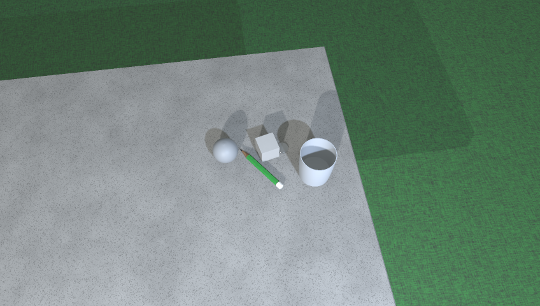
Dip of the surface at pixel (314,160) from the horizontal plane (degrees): 2°
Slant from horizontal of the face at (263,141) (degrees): 0°
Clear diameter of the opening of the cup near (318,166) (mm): 55 mm
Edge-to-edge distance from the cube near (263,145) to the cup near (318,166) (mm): 38 mm
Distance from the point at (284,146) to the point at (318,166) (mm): 68 mm
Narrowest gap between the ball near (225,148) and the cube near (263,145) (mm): 32 mm
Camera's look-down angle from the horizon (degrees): 62°
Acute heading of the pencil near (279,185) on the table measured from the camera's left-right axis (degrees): 45°
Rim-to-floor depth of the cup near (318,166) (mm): 57 mm
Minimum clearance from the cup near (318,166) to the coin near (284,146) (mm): 34 mm
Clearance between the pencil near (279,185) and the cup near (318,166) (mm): 32 mm
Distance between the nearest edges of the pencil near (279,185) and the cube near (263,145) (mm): 6 mm
